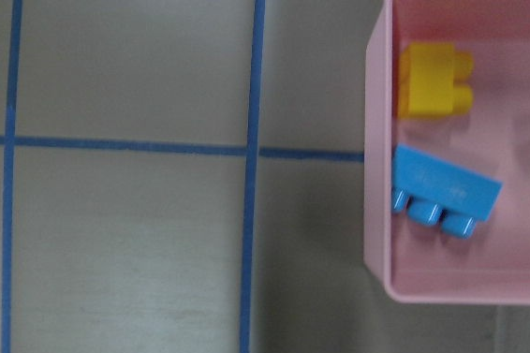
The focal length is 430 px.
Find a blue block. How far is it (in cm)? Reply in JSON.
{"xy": [438, 189], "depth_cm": 40.6}
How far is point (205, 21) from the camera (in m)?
0.441
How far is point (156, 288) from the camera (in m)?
0.466
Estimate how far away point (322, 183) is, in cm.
44.7
